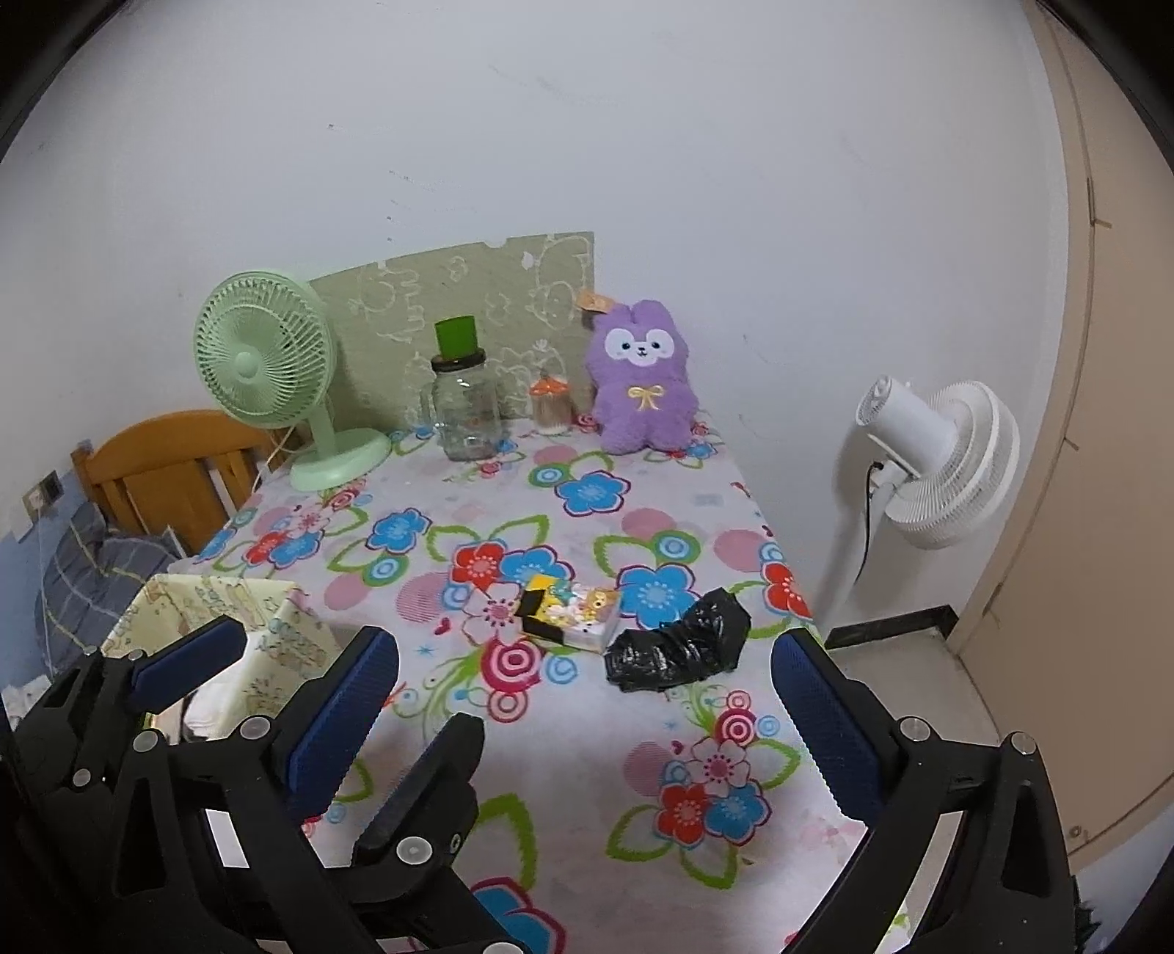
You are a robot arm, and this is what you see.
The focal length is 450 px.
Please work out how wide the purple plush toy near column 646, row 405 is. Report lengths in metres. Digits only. 0.118
